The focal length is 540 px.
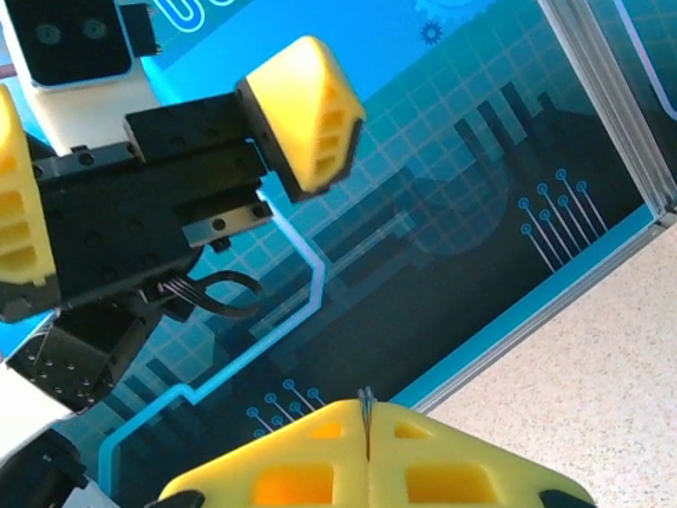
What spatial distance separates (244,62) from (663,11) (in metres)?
0.51

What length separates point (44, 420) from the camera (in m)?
0.36

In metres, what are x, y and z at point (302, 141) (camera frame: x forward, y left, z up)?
(0.213, 0.014, 0.044)

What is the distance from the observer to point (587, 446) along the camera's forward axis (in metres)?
0.60

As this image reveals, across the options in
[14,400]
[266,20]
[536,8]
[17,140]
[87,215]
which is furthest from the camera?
[536,8]

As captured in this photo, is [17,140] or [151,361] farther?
[151,361]

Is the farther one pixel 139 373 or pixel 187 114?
pixel 139 373

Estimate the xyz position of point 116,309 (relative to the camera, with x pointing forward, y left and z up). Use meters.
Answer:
(0.310, 0.124, -0.031)

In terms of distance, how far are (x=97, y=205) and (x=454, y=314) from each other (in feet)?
2.39

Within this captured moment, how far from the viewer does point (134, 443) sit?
2.817ft

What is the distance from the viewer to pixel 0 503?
1.430ft

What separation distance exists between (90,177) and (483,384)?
0.67 meters

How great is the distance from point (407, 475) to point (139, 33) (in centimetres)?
23.3

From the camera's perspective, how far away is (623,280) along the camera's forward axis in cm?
75.5

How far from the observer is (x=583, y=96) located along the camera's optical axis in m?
0.78

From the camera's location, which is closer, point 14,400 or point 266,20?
point 14,400

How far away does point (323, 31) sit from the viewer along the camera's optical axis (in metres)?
0.70

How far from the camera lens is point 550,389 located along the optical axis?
696mm

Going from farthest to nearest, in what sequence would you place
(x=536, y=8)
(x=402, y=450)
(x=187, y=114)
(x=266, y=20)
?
(x=536, y=8) → (x=266, y=20) → (x=187, y=114) → (x=402, y=450)

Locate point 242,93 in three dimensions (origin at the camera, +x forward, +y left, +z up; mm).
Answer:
(245, 43, 73)

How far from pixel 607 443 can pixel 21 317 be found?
601 mm

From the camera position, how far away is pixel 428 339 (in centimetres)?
88.2

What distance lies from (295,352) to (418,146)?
0.37m
